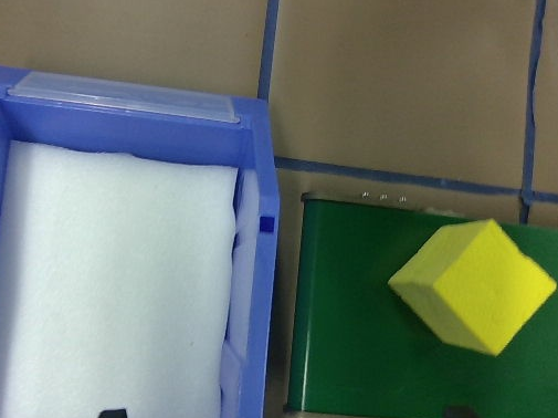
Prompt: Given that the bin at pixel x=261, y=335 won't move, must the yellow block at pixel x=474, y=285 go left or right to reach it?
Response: Left

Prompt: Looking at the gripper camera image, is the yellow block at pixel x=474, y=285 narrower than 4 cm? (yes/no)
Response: No

